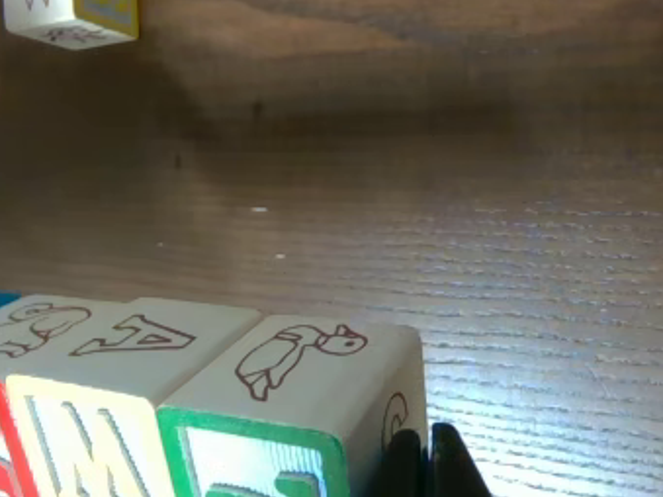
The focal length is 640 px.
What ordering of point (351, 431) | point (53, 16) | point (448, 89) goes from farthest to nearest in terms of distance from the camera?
point (53, 16) → point (448, 89) → point (351, 431)

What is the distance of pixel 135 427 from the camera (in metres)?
0.10

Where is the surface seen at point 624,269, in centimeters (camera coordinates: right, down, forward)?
(8.4, 0.6, 17.3)

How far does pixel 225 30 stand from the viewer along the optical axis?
22.5 centimetres

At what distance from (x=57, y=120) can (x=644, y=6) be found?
0.21 metres

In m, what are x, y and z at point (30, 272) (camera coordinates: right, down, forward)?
(-0.121, 0.010, 0.273)

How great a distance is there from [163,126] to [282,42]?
0.06 m

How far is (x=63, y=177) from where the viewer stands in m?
0.26

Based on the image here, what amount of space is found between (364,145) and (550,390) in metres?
0.10

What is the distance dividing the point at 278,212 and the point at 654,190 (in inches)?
4.72

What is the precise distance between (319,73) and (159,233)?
0.09 metres

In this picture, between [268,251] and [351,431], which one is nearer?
[351,431]

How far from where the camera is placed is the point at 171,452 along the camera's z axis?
0.309 feet

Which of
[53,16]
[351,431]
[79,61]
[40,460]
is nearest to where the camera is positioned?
[351,431]

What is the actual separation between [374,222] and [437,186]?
0.02 metres

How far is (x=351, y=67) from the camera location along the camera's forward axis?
0.675 feet

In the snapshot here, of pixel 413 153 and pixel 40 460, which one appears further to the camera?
pixel 413 153

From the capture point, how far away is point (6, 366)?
0.11m

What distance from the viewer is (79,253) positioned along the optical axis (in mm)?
261

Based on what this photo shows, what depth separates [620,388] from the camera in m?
0.17

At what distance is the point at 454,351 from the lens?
7.74 inches

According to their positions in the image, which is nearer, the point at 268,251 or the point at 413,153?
the point at 413,153

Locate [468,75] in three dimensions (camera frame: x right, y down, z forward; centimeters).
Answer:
(4.2, -5.3, 18.9)
